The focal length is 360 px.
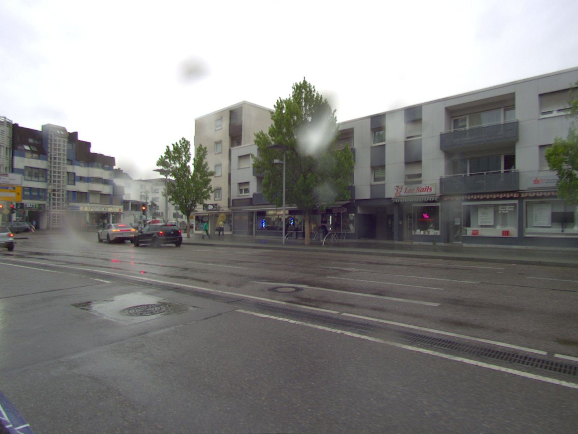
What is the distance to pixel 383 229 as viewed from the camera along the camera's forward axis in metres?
30.3

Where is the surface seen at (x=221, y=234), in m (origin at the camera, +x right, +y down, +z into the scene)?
(-6.90, 1.78, 36.46)

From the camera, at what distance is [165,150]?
111 ft

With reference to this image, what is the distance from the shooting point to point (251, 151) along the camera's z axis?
3620cm

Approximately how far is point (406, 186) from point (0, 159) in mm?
62633

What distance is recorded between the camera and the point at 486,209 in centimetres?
2205

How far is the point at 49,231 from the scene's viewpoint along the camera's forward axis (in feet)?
203

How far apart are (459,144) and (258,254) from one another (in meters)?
14.0

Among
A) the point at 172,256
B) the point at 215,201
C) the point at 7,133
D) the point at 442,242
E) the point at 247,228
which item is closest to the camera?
the point at 172,256

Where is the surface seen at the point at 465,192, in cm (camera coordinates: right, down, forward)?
(1062, -144, 2198)

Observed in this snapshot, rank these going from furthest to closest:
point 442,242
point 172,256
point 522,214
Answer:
point 442,242
point 522,214
point 172,256

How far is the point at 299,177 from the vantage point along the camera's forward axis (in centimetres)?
2706

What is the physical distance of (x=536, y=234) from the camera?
1988 centimetres

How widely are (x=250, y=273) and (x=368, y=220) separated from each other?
63.7ft

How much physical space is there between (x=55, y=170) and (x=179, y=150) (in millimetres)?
41701

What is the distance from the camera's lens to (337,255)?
16.7 m

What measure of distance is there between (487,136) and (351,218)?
1058 cm

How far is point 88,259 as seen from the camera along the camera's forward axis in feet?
55.0

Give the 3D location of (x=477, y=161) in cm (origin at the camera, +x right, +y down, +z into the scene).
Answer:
(1311, -373, 2543)

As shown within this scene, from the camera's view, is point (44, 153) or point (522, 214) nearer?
point (522, 214)

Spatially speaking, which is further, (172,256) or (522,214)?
(522,214)

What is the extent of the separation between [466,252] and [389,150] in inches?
330

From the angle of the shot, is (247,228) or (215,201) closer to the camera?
(247,228)
